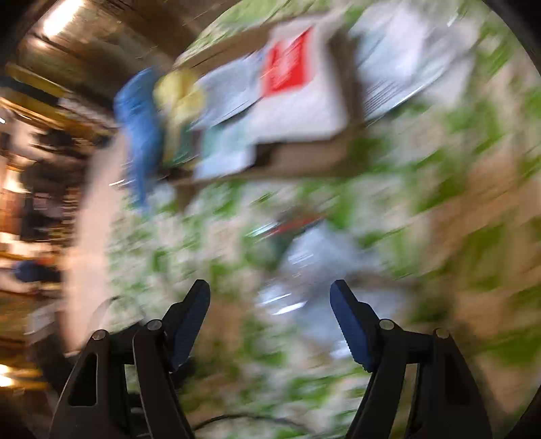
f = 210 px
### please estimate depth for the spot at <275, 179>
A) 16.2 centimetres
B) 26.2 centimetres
A) 16.2 centimetres

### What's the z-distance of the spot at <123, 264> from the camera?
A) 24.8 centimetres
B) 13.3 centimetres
A) 24.8 centimetres

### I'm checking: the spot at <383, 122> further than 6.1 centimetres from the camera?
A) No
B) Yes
B) Yes

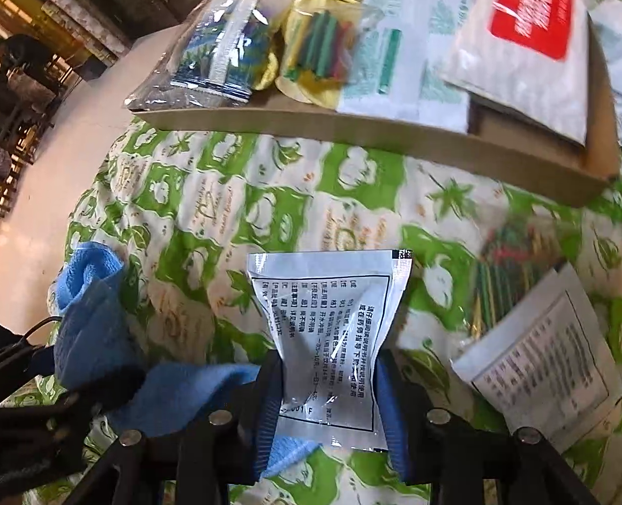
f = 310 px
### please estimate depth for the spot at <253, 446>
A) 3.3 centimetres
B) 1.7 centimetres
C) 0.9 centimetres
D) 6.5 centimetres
D) 6.5 centimetres

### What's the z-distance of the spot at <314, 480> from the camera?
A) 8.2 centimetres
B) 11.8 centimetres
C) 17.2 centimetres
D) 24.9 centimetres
B) 11.8 centimetres

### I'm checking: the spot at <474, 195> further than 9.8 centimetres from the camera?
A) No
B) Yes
B) Yes

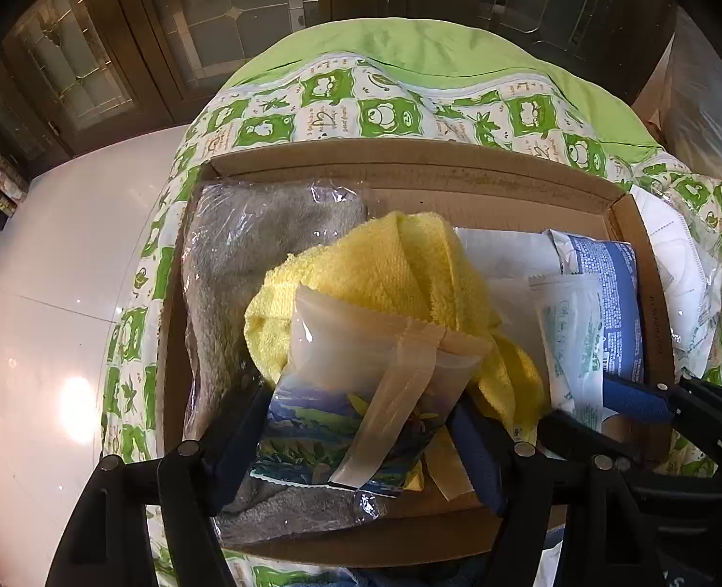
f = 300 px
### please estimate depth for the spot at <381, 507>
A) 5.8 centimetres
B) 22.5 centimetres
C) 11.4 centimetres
C) 11.4 centimetres

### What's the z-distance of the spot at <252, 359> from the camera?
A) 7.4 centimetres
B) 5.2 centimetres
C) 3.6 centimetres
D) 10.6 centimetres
D) 10.6 centimetres

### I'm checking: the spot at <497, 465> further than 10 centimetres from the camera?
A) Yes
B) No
B) No

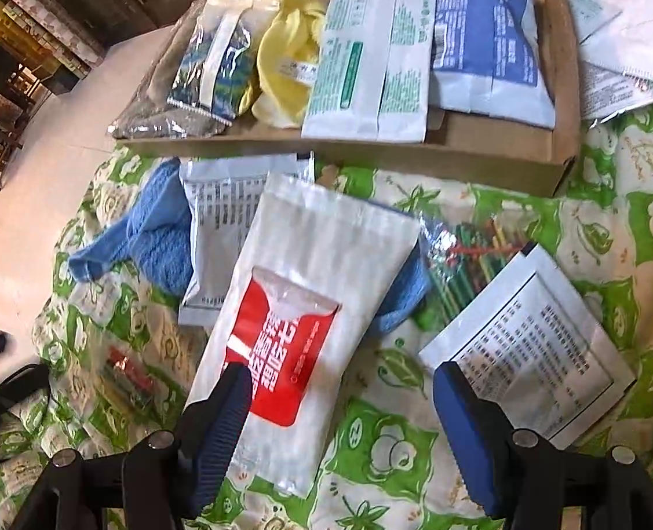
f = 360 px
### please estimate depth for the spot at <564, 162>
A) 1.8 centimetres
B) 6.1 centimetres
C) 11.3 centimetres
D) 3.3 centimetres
C) 11.3 centimetres

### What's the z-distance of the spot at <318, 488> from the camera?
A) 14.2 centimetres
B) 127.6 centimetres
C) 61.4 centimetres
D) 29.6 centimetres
A) 14.2 centimetres

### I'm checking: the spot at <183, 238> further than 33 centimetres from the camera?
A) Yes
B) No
B) No

